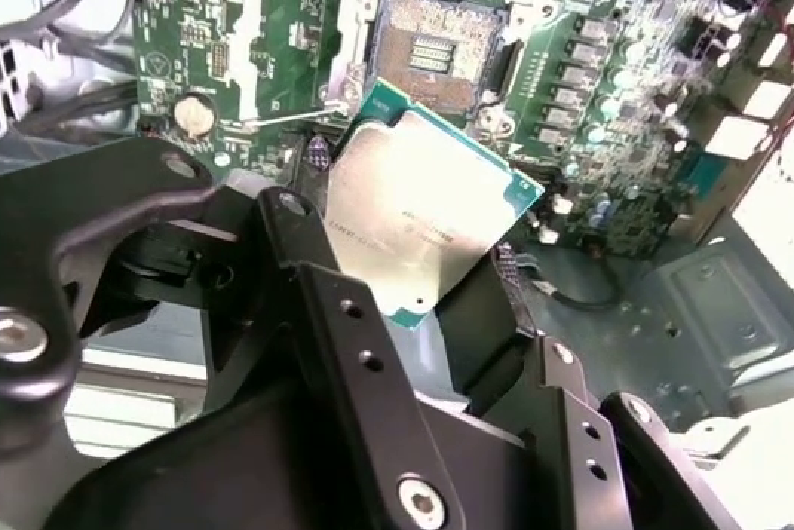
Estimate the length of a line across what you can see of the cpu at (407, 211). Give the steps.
Physical size ~ 4.6 cm
Edge pixels: (333, 160), (479, 260)
Size in the image = sqrt((479 - 333)**2 + (260 - 160)**2) = 177 px
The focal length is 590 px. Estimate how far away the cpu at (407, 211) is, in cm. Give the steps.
Distance = focal length * physical size / size in the image = 590 * 4.6 / 177 = 15.3 cm
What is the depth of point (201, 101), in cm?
29.7
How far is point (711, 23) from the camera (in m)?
0.27
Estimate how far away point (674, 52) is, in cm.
27.8
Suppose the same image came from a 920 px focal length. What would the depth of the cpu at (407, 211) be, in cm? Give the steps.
Distance = focal length * physical size / size in the image = 920 * 4.6 / 177 = 23.9 cm
